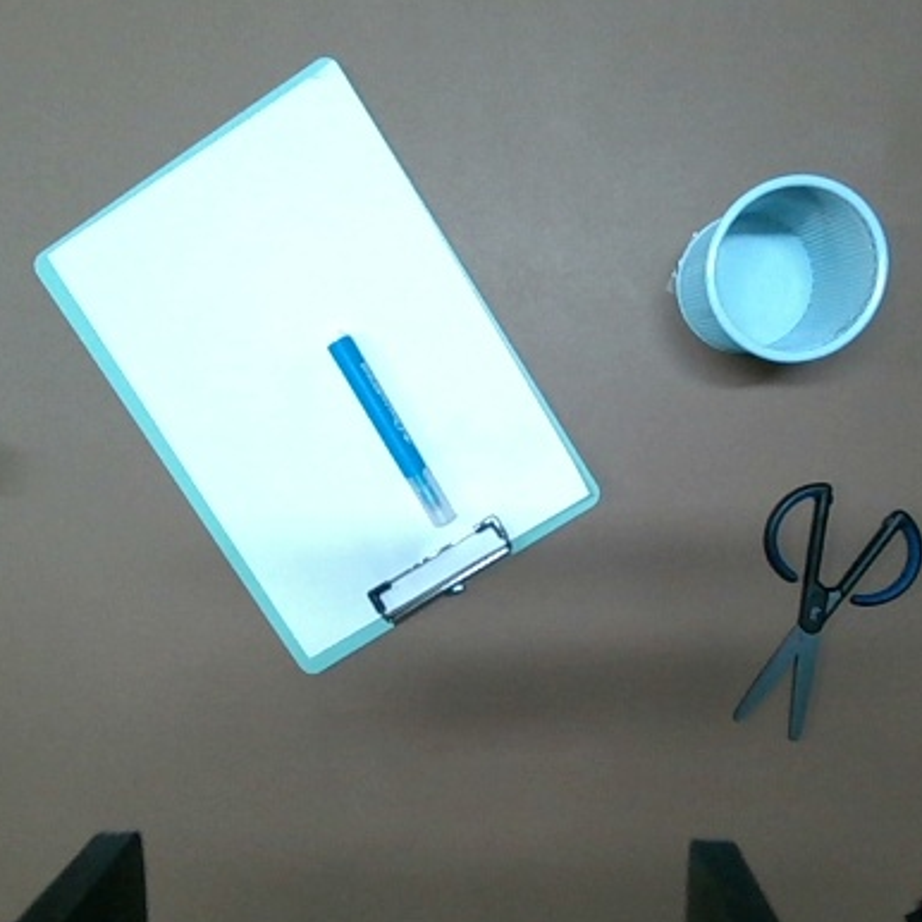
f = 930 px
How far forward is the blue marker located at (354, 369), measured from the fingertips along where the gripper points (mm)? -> About 403mm along the axis.
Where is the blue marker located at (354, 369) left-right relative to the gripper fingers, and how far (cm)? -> It comes to 6.4cm to the left.
